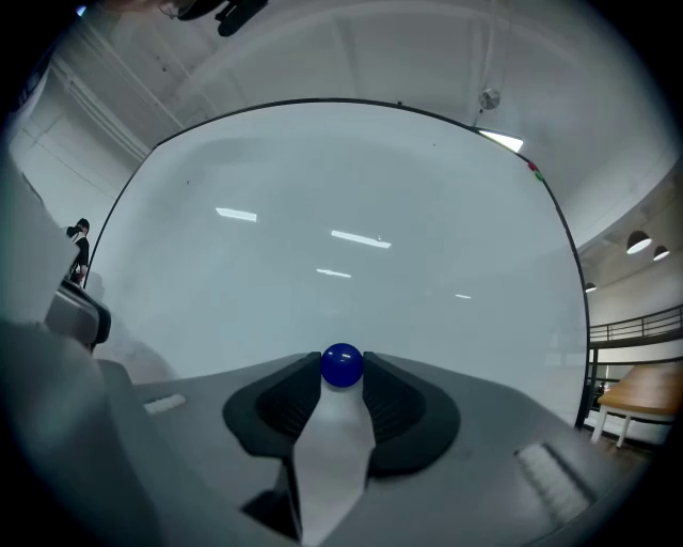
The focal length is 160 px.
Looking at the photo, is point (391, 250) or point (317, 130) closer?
point (391, 250)

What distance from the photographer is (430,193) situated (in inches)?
6.55

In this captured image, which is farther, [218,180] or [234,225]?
[218,180]

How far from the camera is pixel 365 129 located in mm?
206

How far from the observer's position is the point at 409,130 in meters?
0.212

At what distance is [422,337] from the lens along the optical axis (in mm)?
121

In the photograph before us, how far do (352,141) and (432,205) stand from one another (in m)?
0.145

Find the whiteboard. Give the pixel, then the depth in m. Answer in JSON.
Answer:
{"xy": [352, 215], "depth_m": 0.154}

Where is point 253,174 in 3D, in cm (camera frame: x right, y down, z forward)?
(-11.2, -12.4, 17.3)

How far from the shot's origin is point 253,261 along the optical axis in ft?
0.454

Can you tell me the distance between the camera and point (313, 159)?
0.180 metres

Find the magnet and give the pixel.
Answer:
[342, 366]

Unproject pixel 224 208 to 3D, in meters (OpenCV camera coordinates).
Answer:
(-0.136, -0.073, 0.157)

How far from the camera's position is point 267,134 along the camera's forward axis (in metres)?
0.204

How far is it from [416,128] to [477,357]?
350 mm

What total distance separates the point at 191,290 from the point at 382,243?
196 mm

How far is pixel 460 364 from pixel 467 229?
0.143m

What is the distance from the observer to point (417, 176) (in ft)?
0.572
